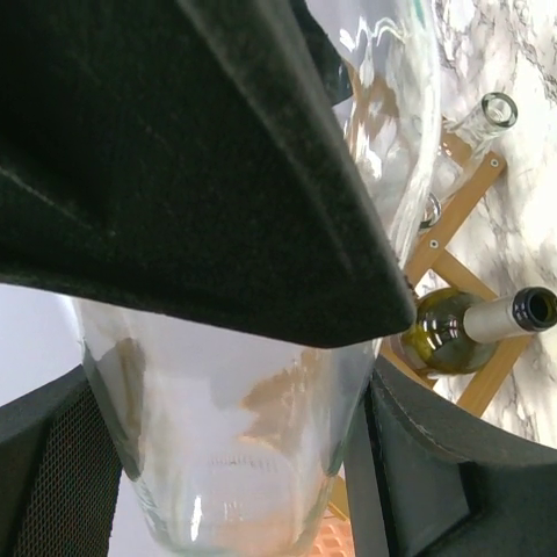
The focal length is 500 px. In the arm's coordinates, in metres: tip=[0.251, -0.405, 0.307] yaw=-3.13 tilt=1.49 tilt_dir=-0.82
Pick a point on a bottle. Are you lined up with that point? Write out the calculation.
Bottle: pixel (461, 327)
Spot straight below the gripper: right of the picture
Error right in the picture ~ -0.212 m
Error up in the picture ~ -0.026 m
Picture right, in the arm's axes = (cos(yaw), sin(yaw)) = (cos(-3.13), sin(-3.13)) = (-1.000, -0.012)
Picture up, in the arm's axes = (-sin(yaw), cos(yaw)) = (0.012, -1.000)
Move = error right * picture right + error up * picture up = -0.212 * (-1.000, -0.012) + (-0.026) * (0.012, -1.000) = (0.212, 0.029) m
Target = tip + move = (0.251, -0.405) + (0.212, 0.029) = (0.463, -0.376) m
Length of the move = sqrt(0.212**2 + 0.029**2) = 0.214 m
Lined up (within 0.02 m)? 0.214 >= 0.02, so no
